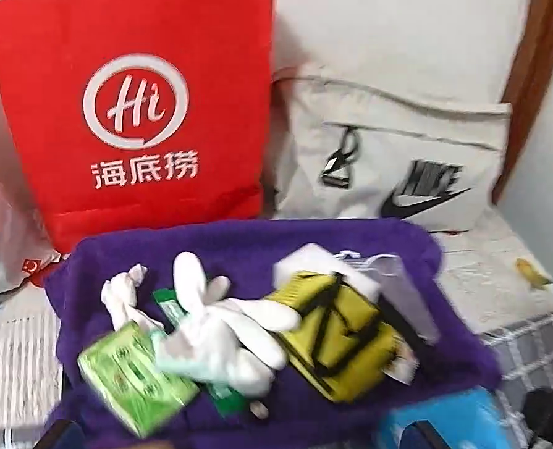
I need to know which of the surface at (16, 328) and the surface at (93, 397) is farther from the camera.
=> the surface at (16, 328)
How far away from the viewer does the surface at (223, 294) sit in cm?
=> approx. 31.2 cm
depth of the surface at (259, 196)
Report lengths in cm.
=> approx. 38.8 cm
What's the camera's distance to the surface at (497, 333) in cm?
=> approx. 33.4 cm
